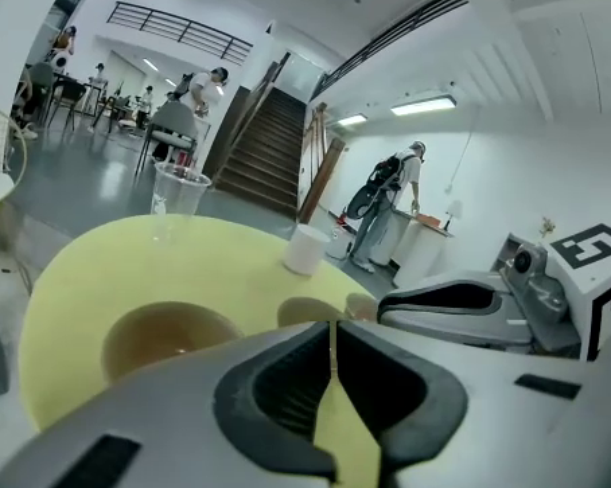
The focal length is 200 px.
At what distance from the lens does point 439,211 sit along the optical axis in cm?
219.8

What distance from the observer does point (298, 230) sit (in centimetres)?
43.4

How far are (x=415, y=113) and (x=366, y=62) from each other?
1.252m

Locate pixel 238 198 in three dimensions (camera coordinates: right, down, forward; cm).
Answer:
(-87.1, -58.1, 257.0)

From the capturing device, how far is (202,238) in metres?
0.400

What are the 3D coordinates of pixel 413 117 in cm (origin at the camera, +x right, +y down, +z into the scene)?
(188.3, -223.0, 287.6)

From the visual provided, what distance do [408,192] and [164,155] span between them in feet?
11.108

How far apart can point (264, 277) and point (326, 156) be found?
99.61 inches

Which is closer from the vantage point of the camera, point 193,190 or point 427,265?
point 193,190

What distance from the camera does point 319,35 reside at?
432.9 centimetres

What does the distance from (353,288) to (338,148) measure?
2.446 m

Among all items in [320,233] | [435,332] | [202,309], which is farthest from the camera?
[320,233]

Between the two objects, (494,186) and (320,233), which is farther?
(494,186)

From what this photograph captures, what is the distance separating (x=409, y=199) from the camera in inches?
104.82

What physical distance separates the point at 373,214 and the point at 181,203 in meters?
2.371

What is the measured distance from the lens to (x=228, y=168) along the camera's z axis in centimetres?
263.8

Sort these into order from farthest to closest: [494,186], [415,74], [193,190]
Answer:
[415,74] → [494,186] → [193,190]

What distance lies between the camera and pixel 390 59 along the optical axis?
182.3cm

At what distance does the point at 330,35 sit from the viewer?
165.73 inches

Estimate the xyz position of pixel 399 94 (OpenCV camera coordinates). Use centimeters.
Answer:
(145.9, -239.5, 254.3)

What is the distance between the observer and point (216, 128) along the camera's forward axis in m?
2.072

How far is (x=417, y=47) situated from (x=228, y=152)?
109.94 inches

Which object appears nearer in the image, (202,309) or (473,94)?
(202,309)
